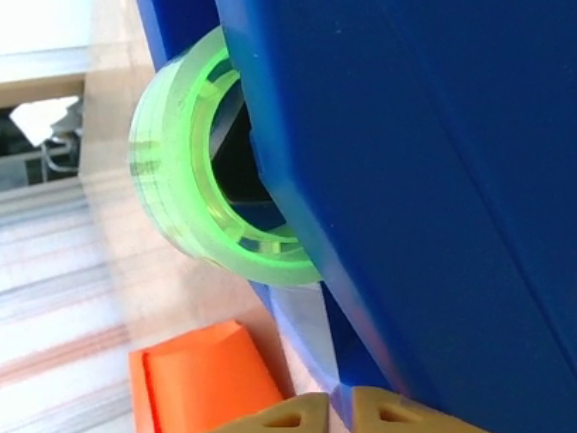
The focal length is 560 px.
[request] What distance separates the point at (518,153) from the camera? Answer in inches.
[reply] 3.1 in
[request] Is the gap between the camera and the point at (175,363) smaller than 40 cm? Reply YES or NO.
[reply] YES
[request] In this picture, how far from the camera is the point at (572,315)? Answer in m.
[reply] 0.083 m
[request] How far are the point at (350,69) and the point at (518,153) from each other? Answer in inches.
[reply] 1.1 in
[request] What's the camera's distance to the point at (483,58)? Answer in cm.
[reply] 7.6 cm
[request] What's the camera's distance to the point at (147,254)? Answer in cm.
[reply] 56.5 cm
